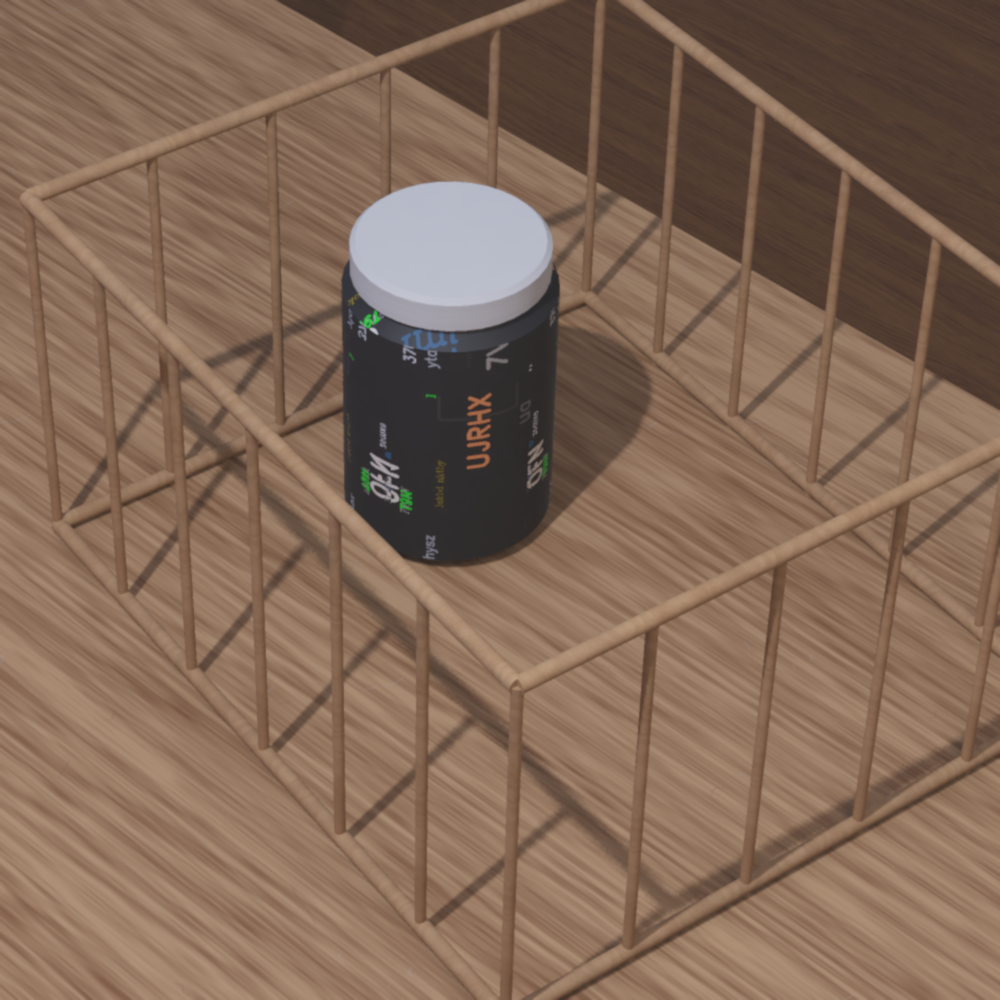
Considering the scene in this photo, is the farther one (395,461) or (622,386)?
(622,386)

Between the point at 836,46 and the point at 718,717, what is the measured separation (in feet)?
6.64

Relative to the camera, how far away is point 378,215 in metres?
1.12

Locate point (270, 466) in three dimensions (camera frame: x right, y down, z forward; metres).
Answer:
(-0.088, -0.013, 1.210)

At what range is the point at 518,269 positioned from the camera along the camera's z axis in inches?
43.36

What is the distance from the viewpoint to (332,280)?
1.30 meters

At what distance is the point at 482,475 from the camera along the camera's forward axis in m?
1.14

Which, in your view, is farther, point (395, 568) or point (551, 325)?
point (551, 325)

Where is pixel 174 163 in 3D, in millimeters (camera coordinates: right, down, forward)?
(-140, -145, 1357)

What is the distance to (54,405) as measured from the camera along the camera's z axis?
1.24 metres

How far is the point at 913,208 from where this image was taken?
1.08m

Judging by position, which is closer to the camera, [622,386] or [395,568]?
[395,568]

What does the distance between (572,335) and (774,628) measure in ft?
1.08

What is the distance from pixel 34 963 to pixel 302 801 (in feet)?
0.36

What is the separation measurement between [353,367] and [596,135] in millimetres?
168

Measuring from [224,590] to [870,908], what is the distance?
270mm

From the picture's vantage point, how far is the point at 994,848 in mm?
1071

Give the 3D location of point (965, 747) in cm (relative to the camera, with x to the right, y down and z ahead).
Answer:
(16.1, 8.6, 108.8)

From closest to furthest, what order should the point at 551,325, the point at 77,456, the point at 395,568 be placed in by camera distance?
the point at 395,568 → the point at 551,325 → the point at 77,456

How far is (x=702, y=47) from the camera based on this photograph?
3.775ft

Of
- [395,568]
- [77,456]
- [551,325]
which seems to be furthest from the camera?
[77,456]

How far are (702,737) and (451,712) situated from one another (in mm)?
89

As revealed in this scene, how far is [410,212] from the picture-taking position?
1125 millimetres
